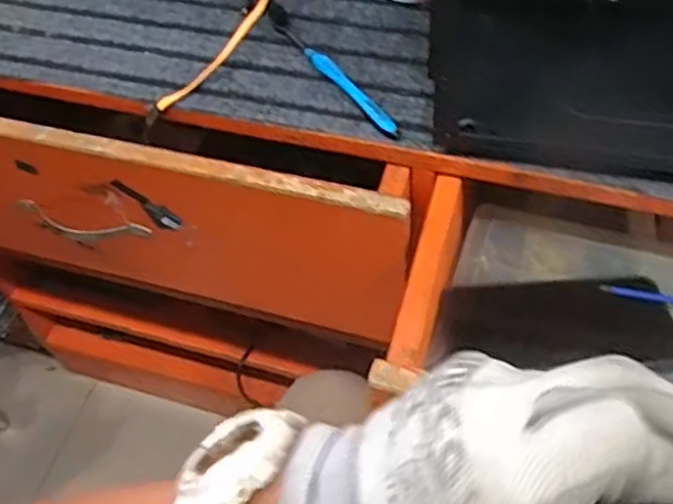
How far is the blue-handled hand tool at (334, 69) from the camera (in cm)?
58.3
